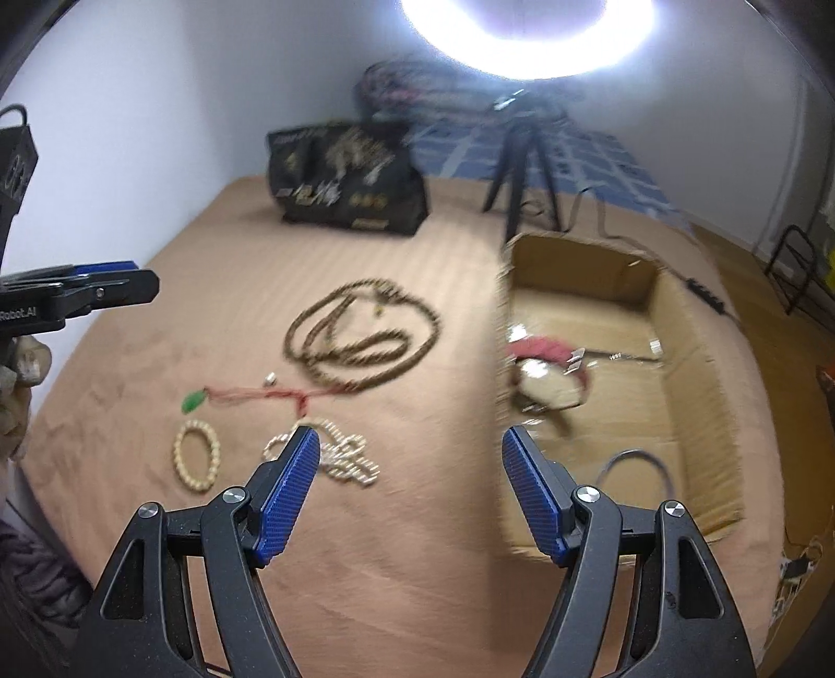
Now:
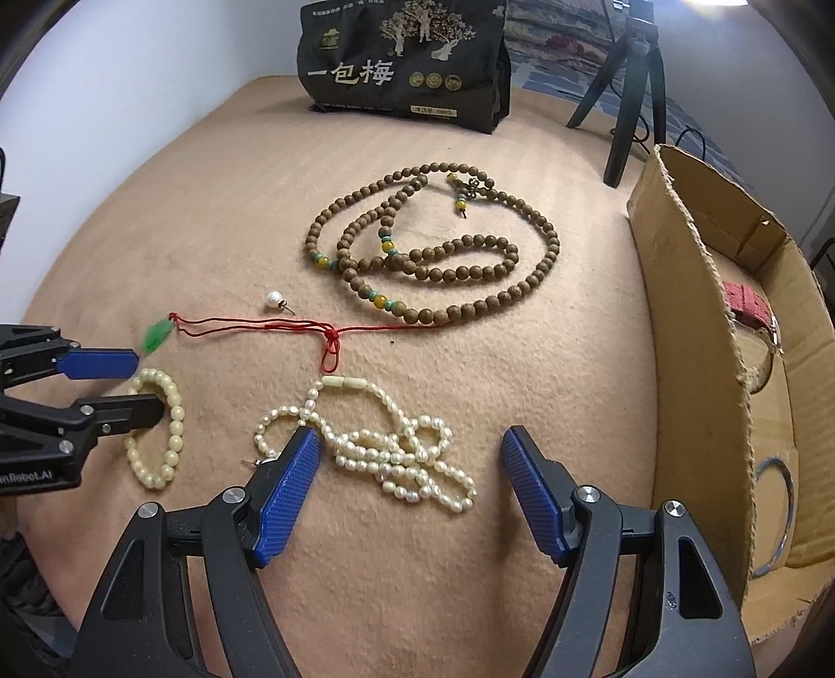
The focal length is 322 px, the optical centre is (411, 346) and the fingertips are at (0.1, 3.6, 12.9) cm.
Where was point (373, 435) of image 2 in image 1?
[325, 446]
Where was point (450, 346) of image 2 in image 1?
[366, 398]
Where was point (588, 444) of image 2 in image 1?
[446, 448]
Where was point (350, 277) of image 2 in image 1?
[312, 364]
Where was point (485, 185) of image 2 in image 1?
[395, 292]
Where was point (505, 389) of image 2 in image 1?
[396, 419]
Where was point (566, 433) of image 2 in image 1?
[431, 442]
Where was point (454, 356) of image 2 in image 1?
[368, 404]
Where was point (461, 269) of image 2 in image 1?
[374, 354]
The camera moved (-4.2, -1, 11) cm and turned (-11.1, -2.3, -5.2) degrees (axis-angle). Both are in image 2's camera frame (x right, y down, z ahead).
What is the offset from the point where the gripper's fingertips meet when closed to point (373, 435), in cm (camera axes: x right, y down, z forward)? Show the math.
Match in image 1: (325, 446)
Lens distortion: too large to triangulate
Depth ≈ 11.4 cm
Right of the camera ≈ -1.4 cm
Down from the camera ≈ 3.3 cm
Offset = (right, down, depth) − fingertips = (-1.4, 3.3, 11.4) − (0.1, 3.6, 12.9) = (-1.5, -0.3, -1.5) cm
Between the fingers? yes
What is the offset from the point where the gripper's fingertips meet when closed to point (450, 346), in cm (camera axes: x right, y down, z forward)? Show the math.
Match in image 1: (366, 398)
Lens distortion: small
With the camera's turn undone = (366, 398) rotated by (11.1, 2.3, 5.2) degrees = (378, 332)
Parallax in x = 378 − 450 = -72 px
Pixels from centre = 378 − 411 = -33 px
Depth = (focal length × move right − pixels from centre × move ahead) / parallax = (322 × (-4.2) − (-33) × 11) / (-72) = (-1352.4 − (-363)) / (-72) = -989.4 / (-72) = 13.7 cm
Right of the camera = (x − centre x) × depth / focal length = (450 − 411) × 13.7 / 322 = 1.7 cm
Down from the camera = (y − centre y) × depth / focal length = (346 − 346) × 13.7 / 322 = 0.0 cm
Offset = (right, down, depth) − fingertips = (1.7, 0.0, 13.7) − (0.1, 3.6, 12.9) = (1.6, -3.6, 0.8) cm
Between the fingers? no
